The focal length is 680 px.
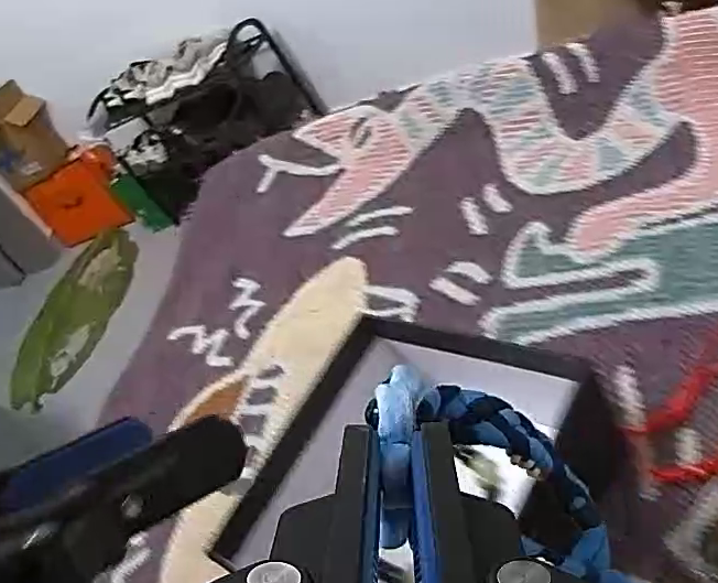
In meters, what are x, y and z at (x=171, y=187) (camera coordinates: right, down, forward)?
(-0.620, -0.338, 2.162)

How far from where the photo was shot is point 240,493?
12.69 inches

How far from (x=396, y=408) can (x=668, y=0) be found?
51.5cm

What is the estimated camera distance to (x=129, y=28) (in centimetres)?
191.9

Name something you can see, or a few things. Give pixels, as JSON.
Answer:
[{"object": "braided blue cord", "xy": [525, 445]}, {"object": "red cord", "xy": [704, 409]}]

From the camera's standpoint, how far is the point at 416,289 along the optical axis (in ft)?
1.174

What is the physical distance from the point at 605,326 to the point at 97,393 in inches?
71.56

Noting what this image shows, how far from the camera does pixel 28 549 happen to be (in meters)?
0.111

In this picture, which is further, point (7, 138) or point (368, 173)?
point (7, 138)

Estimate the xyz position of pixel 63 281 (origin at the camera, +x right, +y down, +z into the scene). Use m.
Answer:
(-1.168, -0.034, 2.503)

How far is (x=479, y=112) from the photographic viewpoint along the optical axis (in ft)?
1.348

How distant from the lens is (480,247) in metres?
0.355

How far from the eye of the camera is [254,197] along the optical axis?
0.494m

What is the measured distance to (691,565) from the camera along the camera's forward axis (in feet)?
0.650

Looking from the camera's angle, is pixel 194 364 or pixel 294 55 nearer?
pixel 194 364

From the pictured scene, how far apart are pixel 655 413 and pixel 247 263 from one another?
291 millimetres

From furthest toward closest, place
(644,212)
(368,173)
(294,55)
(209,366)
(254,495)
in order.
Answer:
(294,55) → (368,173) → (209,366) → (644,212) → (254,495)
